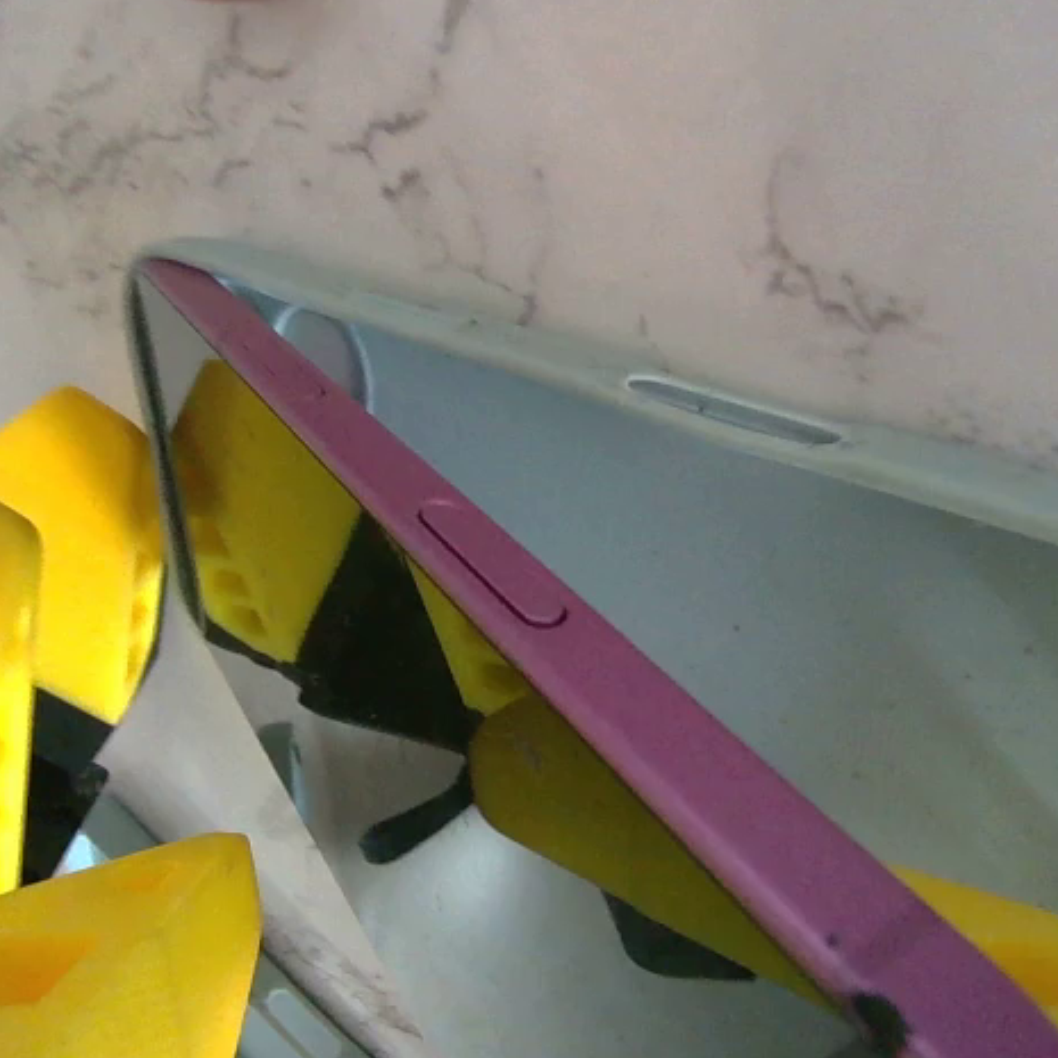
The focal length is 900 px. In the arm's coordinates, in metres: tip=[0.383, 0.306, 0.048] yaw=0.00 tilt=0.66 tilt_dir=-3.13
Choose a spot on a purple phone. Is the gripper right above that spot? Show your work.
Purple phone: at (280, 469)
Where the gripper would land: (664, 735)
Offset right in the image ≈ -0.037 m
Offset up in the image ≈ 0.036 m
Image right, in the arm's axes = (cos(yaw), sin(yaw)) = (cos(0.00), sin(0.00)) = (1.000, 0.000)
Image up, in the arm's axes = (-sin(yaw), cos(yaw)) = (0.000, 1.000)
Move = offset right × image right + offset up × image up = -0.037 × (1.000, 0.000) + 0.036 × (0.000, 1.000) = (-0.037, 0.036) m
New position = tip + move = (0.383, 0.306) + (-0.037, 0.036) = (0.346, 0.342) m
Length of the move = √((-0.037)² + 0.036²) = 0.052 m
Lined up (within 0.02 m)? 0.052 ≥ 0.02, so no
